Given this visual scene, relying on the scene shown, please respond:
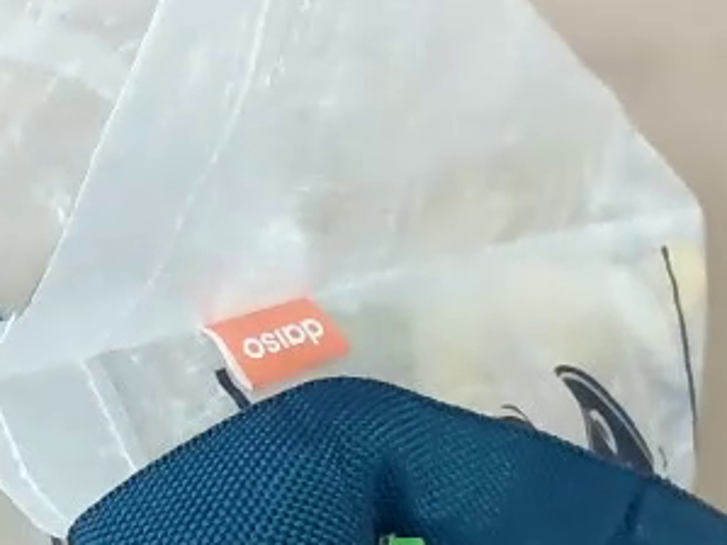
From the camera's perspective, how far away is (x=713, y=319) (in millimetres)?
343

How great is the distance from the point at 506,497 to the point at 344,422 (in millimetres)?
33

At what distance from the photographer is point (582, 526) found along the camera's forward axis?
0.487 feet

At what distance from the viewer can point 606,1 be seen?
1.126 feet

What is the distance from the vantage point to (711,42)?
13.17 inches

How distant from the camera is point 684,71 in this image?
0.338 meters

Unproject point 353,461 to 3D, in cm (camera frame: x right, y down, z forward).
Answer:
(-0.1, 2.7, 12.7)

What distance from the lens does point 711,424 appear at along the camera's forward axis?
345 mm

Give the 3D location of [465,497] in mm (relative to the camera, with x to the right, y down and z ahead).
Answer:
(17, 36, 140)

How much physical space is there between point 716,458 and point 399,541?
25.7 centimetres

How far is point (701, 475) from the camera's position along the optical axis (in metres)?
0.348

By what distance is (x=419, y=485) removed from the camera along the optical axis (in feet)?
0.443

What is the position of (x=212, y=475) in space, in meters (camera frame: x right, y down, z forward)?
(-0.021, 0.029, 0.122)

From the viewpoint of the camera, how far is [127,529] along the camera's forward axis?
0.116m
